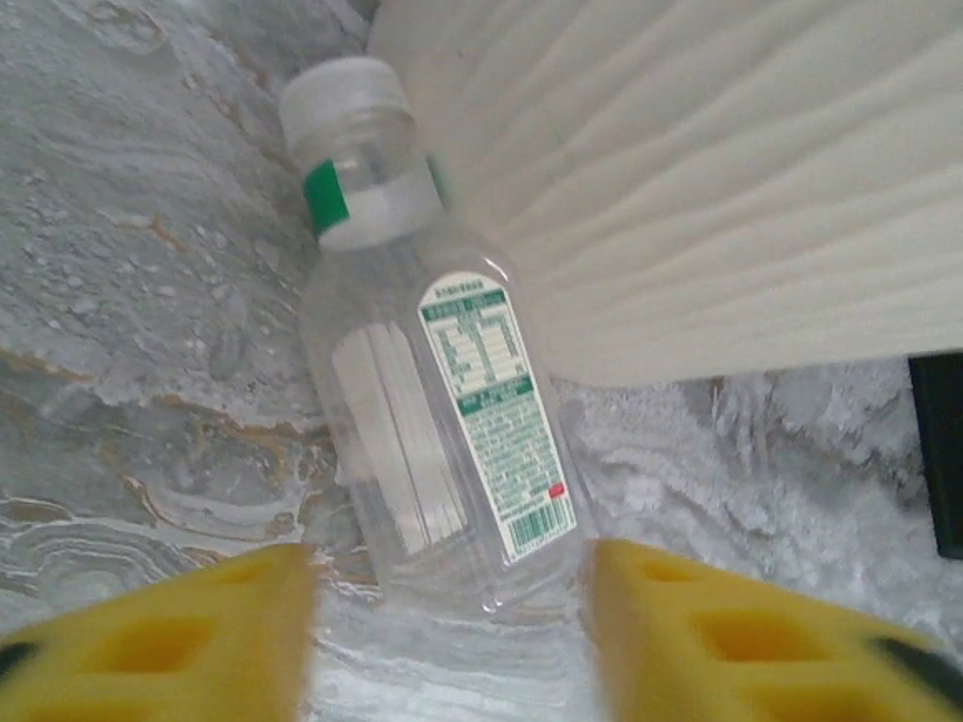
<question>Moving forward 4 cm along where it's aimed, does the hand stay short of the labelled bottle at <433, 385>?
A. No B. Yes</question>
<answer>B. Yes</answer>
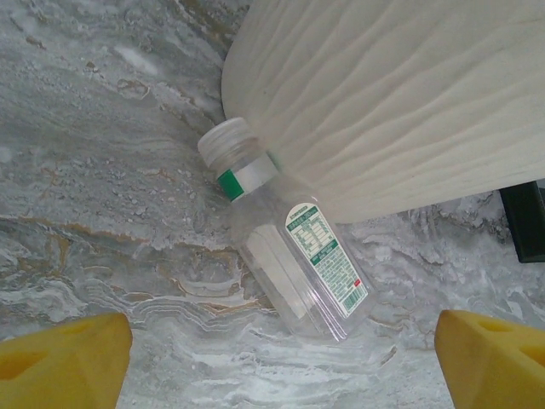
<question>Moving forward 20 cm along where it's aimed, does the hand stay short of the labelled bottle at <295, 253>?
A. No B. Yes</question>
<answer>A. No</answer>
